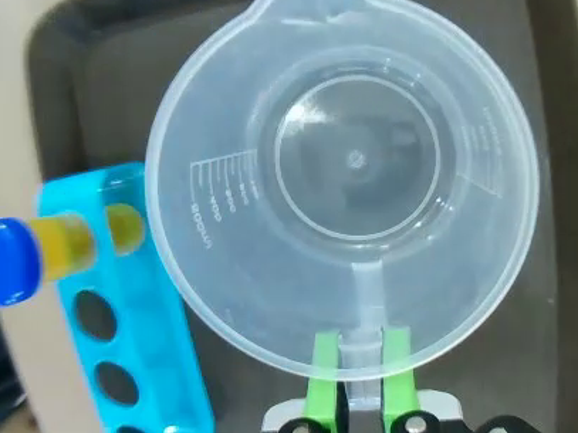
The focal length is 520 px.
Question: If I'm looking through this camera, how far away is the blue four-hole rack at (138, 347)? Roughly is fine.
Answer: 0.24 m

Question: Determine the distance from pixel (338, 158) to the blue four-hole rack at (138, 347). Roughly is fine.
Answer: 0.13 m

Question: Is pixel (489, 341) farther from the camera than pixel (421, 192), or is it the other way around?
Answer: pixel (489, 341)

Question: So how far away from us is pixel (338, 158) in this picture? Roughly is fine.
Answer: 0.22 m

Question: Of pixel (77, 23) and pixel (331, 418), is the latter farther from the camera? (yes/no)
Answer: no

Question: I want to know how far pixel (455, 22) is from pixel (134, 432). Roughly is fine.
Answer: 0.28 m

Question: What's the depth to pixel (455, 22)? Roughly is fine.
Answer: 0.24 m

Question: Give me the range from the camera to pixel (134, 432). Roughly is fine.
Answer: 0.26 m

